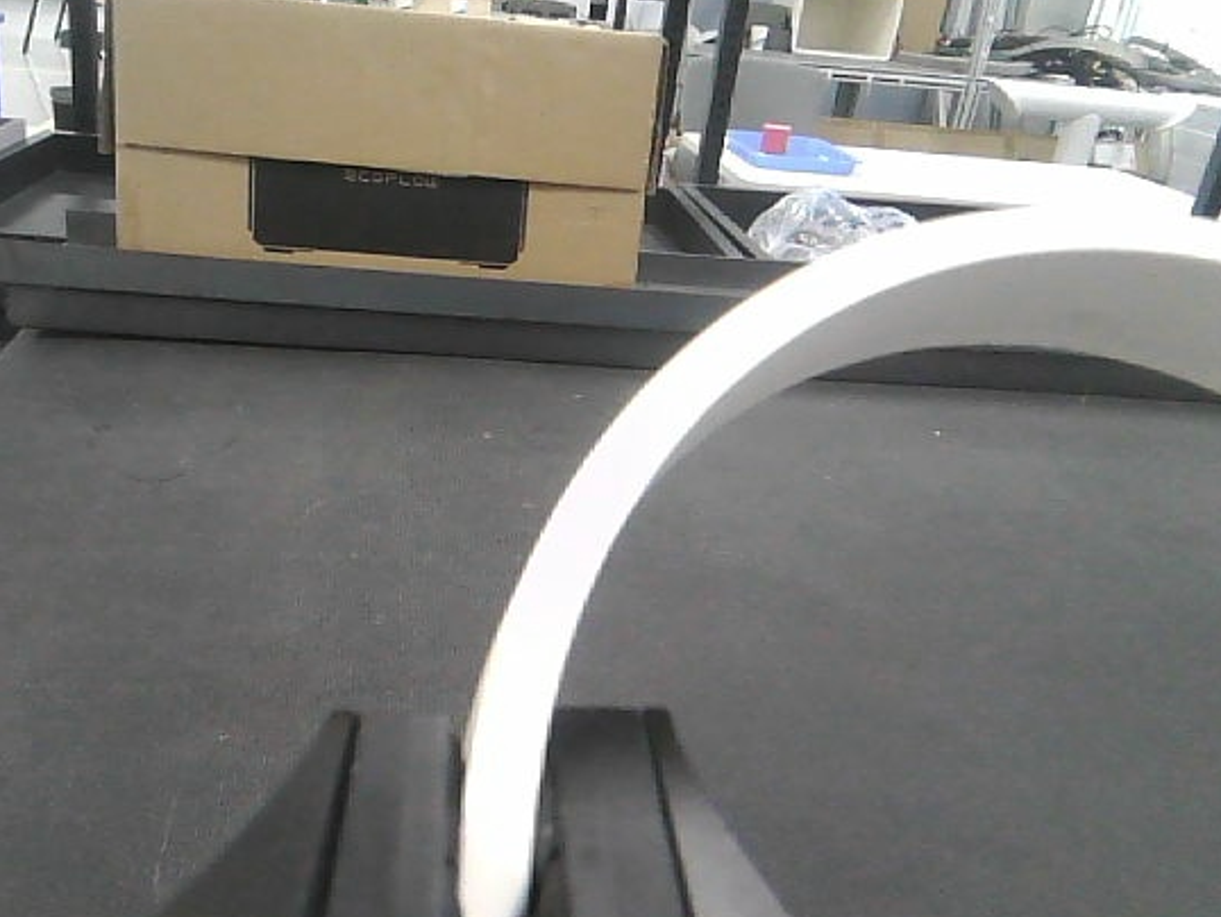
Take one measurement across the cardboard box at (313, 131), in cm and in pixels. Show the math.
True size ~ 45.9 cm
Opposite edges: (115, 115), (649, 159)
Apparent size = sqrt((649 - 115)**2 + (159 - 115)**2) = 536 px
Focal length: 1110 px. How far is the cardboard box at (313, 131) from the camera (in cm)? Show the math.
Distance = focal length * true size / apparent size = 1110 * 45.9 / 536 = 95.1 cm
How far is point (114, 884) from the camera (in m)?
0.462
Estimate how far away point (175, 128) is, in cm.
95.2
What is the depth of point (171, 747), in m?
0.536
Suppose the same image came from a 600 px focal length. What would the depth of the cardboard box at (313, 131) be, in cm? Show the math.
Distance = focal length * true size / apparent size = 600 * 45.9 / 536 = 51.4 cm
